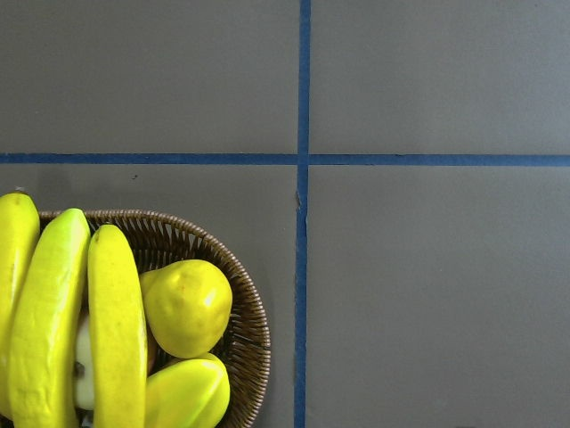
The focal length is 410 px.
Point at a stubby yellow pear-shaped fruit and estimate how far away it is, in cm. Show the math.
Location: (185, 306)
Edge pixels: (175, 263), (205, 353)
Size in pixels = sqrt((205 - 175)^2 + (353 - 263)^2) = 95 px
Physical size: about 7.5 cm
Depth = focal length * physical size / size in pixels = 410 * 7.5 / 95 = 32.4 cm
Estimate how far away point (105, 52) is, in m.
0.396
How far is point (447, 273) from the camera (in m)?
0.372
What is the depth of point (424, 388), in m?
0.369
